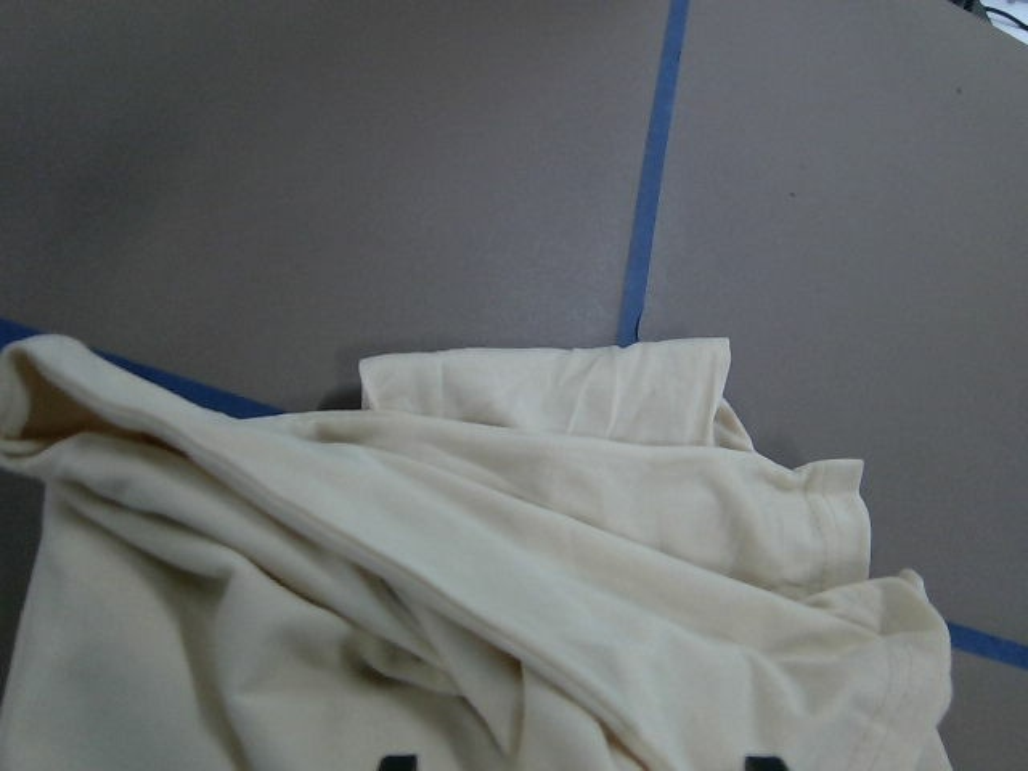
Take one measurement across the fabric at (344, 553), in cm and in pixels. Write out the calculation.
Real size ≈ 26.8 cm
Edges: (39, 552), (868, 557)
Size in the image = sqrt((868 - 39)^2 + (557 - 552)^2) = 829 px
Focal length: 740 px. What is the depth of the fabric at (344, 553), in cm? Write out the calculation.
Depth = focal length * real size / size in the image = 740 * 26.8 / 829 = 23.9 cm
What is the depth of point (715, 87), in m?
0.366
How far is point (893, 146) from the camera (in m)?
0.399
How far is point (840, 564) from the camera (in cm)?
27.3
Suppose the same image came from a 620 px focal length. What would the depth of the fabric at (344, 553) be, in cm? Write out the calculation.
Depth = focal length * real size / size in the image = 620 * 26.8 / 829 = 20.0 cm
